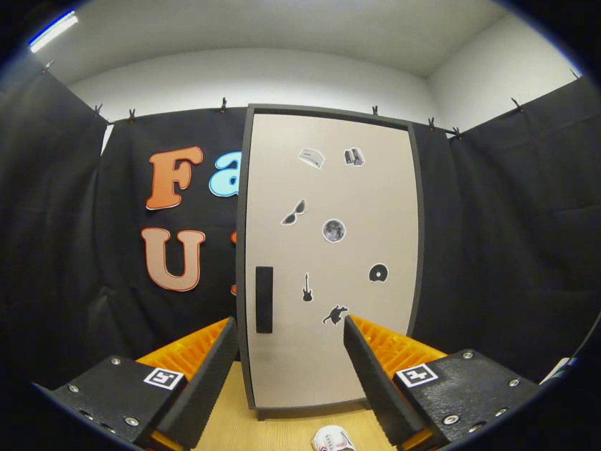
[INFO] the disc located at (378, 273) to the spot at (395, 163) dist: 25.1 cm
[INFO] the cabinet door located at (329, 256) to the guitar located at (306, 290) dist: 7.9 cm
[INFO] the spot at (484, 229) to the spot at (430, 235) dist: 30.5 cm
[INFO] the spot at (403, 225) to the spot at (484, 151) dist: 100.0 cm
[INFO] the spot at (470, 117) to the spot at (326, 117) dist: 143.5 cm
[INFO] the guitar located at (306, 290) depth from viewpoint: 39.5 cm
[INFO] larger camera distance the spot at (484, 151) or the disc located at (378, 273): The spot at (484, 151)
